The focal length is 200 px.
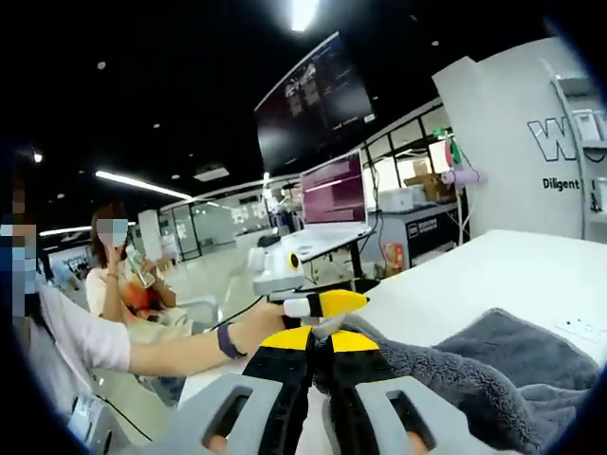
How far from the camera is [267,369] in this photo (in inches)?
2.63

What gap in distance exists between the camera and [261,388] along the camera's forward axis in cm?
5.4

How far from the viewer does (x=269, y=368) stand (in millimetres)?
67

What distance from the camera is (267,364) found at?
2.75 inches

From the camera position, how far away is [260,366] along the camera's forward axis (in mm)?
68

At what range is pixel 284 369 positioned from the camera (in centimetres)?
6.7

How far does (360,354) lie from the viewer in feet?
0.24
